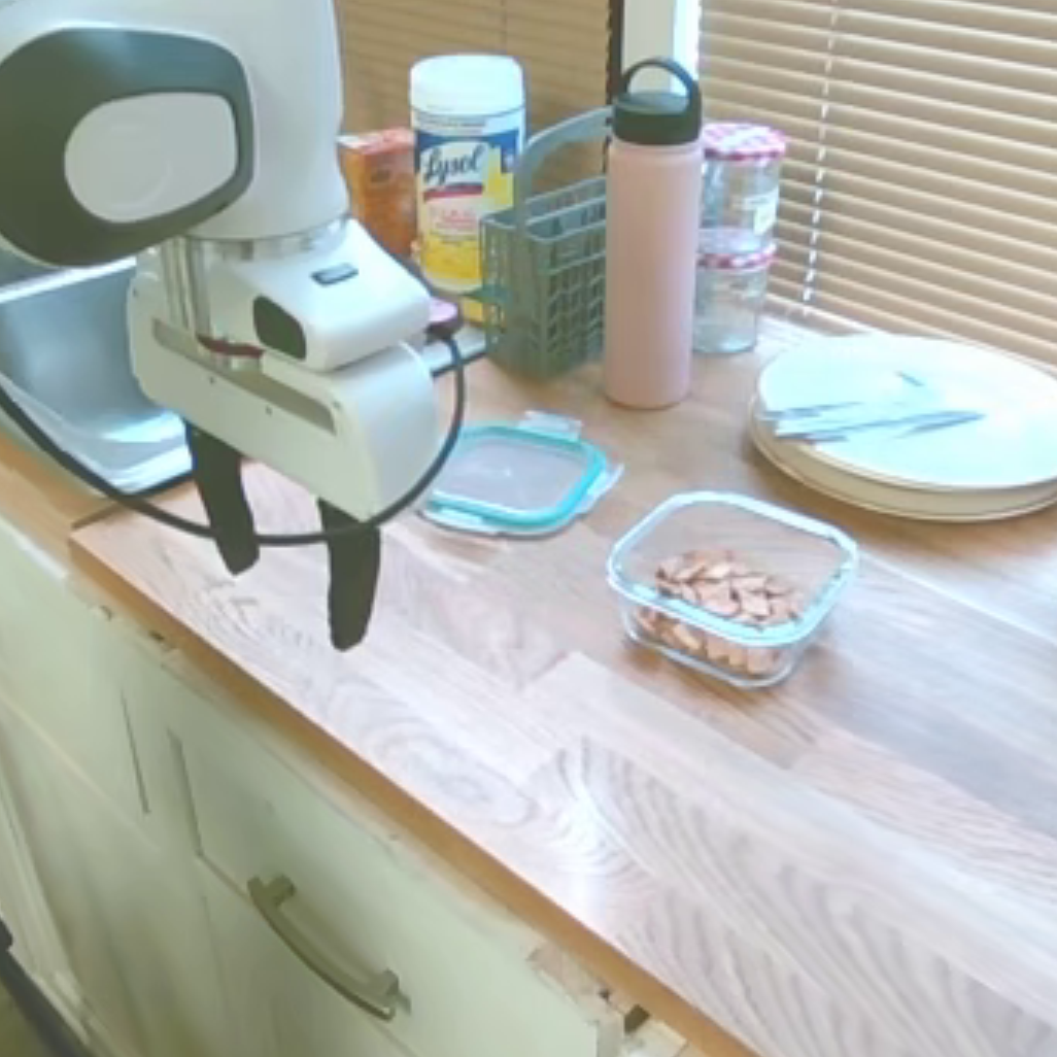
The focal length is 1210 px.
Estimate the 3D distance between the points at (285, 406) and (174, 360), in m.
0.089
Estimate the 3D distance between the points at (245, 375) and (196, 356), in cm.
3.8
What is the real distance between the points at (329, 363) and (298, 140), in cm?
9.3
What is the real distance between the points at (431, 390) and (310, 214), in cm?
9.1
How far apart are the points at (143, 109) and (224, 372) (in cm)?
17.9
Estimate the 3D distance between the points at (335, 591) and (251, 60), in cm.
25.9
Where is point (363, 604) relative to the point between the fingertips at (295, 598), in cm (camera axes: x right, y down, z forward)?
4.2, -0.1, -3.4
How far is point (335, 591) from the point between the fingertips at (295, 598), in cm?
6.1
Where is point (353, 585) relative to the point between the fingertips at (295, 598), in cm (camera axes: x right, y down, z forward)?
4.0, -1.2, -4.9
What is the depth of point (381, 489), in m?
0.527
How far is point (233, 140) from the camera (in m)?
0.456
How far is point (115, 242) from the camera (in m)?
0.437
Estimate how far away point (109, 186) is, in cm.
42.4
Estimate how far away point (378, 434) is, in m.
0.515
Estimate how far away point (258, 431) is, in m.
0.579
